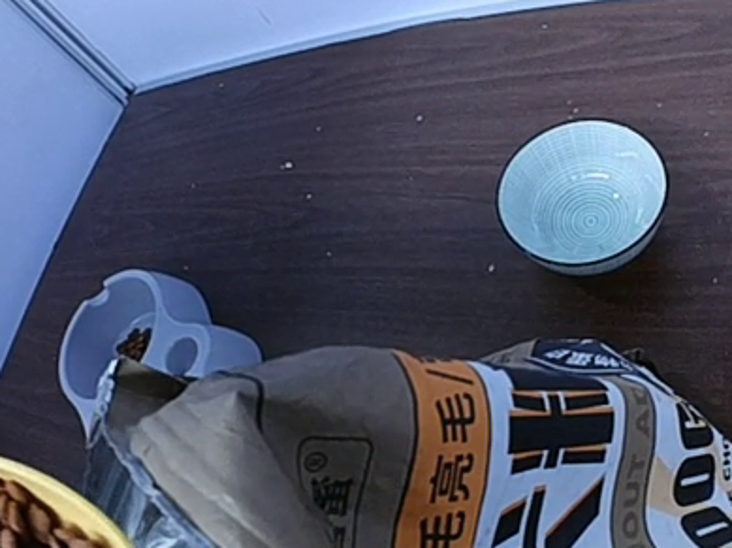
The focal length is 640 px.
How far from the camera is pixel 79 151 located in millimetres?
865

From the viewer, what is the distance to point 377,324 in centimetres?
47.8

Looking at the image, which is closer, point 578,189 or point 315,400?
point 315,400

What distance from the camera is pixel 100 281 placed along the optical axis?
2.222 ft

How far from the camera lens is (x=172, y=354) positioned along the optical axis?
0.49 metres

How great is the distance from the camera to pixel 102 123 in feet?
2.96

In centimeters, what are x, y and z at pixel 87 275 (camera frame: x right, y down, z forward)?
(-32.4, 0.2, 69.7)

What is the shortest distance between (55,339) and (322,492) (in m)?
0.65

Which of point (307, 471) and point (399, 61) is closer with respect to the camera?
point (307, 471)

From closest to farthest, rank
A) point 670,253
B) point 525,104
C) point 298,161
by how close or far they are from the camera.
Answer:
point 670,253 → point 525,104 → point 298,161

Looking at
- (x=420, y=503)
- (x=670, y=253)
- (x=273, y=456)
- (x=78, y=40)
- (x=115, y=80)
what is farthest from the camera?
(x=115, y=80)

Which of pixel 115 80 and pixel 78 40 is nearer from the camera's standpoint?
pixel 78 40

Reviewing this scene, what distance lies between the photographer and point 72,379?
1.781ft

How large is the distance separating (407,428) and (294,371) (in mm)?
28

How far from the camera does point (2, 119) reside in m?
0.75

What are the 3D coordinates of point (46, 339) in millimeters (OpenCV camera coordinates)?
(-373, 77, 679)

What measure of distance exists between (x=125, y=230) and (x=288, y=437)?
25.68 inches

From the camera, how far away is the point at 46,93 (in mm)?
812

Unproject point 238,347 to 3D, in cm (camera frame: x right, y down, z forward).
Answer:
(-10.2, 5.9, 50.2)

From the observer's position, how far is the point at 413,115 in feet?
1.88

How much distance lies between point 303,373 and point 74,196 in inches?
33.78

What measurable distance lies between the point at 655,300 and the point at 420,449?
0.31 metres

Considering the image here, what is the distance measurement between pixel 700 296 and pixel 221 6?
62.2cm
